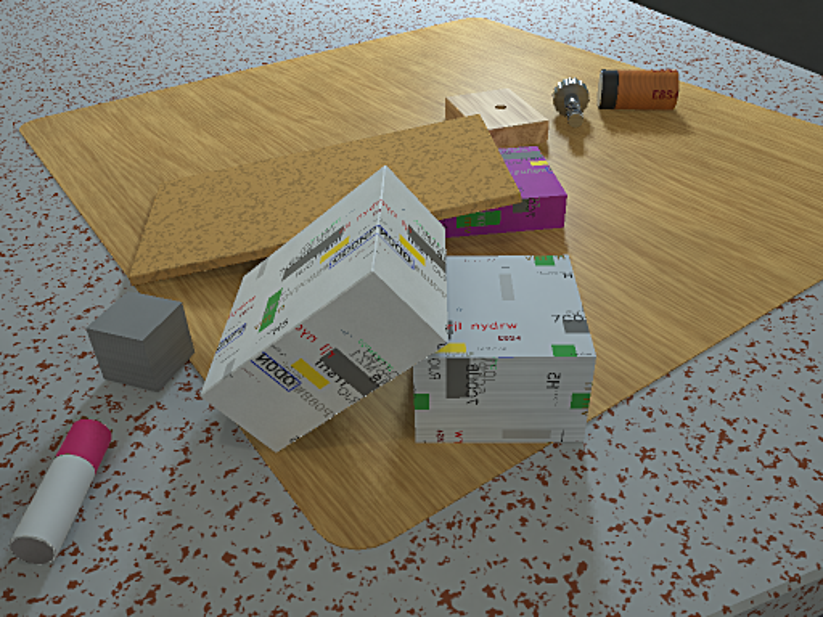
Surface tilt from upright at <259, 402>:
0 deg
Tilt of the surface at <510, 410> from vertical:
0 deg
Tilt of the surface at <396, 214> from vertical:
39 deg
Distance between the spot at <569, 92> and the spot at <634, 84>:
43 millimeters
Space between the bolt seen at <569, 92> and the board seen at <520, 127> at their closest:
14 millimeters
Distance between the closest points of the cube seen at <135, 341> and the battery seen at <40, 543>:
29 millimeters
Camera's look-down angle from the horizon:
36 deg
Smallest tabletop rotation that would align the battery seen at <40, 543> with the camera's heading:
2 deg
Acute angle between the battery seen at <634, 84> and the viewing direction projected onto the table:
82 deg
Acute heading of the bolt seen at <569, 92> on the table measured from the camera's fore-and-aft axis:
6 deg
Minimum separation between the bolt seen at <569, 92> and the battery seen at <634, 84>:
8 millimeters
